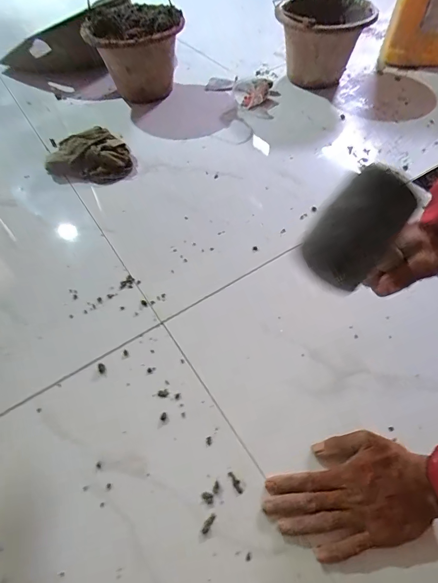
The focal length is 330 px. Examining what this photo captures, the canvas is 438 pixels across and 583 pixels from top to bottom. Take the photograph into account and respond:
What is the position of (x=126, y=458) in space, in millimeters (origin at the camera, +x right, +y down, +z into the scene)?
(-116, 210, 417)

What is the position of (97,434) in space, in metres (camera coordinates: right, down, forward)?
(-0.159, 0.187, 0.434)

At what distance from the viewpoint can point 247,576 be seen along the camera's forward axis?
348 mm

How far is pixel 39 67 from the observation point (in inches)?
41.37

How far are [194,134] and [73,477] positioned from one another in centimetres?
114.9

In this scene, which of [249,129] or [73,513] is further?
[249,129]

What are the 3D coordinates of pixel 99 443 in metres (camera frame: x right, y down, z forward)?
(-0.154, 0.196, 0.428)

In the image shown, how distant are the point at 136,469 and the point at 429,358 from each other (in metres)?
0.426

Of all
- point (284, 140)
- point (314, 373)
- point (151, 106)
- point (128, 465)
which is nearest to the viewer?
point (128, 465)

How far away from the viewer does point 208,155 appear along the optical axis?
2.531 feet

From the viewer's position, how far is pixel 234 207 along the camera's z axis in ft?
2.238

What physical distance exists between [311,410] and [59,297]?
1.424ft

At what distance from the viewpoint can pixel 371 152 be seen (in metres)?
0.767

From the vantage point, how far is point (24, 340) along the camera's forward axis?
51.9 cm

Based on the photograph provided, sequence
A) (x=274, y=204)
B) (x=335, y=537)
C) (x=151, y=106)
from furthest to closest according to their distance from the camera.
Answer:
(x=151, y=106) → (x=274, y=204) → (x=335, y=537)

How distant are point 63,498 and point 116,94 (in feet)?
3.299

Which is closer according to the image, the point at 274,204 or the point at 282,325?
the point at 282,325

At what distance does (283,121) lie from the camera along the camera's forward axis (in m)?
0.854

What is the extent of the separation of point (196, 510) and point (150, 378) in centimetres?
17.4

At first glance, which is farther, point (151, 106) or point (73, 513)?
point (151, 106)

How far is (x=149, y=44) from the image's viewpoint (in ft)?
2.618

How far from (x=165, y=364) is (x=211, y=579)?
0.819 ft

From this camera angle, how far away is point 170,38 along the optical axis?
2.794 ft
